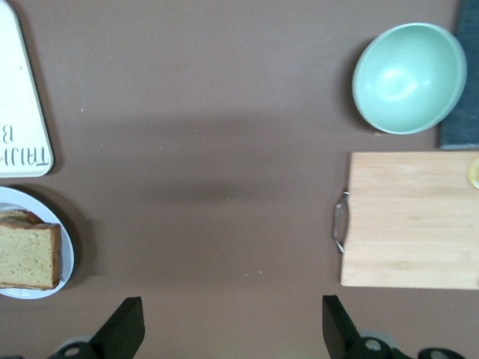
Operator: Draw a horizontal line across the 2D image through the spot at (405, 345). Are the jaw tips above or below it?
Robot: above
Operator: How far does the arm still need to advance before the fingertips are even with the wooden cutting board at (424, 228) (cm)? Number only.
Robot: 32.1
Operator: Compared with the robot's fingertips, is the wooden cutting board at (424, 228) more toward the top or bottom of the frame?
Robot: top
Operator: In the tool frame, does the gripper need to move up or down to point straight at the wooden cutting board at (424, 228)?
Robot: down
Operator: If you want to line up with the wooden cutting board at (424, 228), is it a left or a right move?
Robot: right
